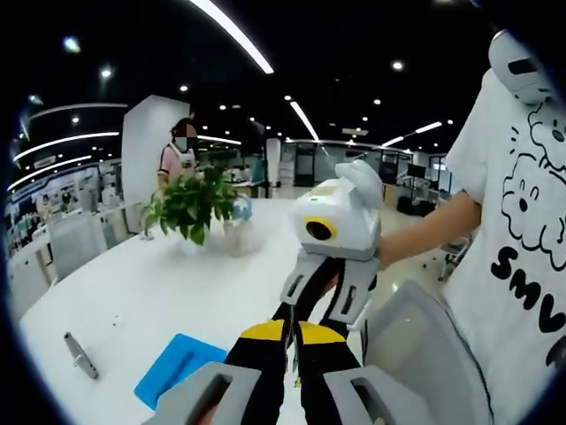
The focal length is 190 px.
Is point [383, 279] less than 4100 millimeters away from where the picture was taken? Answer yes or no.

Yes

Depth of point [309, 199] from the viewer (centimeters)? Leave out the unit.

15.0

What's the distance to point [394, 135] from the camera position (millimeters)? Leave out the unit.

4601

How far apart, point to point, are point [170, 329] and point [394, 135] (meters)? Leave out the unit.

6.346

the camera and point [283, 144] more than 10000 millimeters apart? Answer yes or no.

No

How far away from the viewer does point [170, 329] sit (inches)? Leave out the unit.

12.6

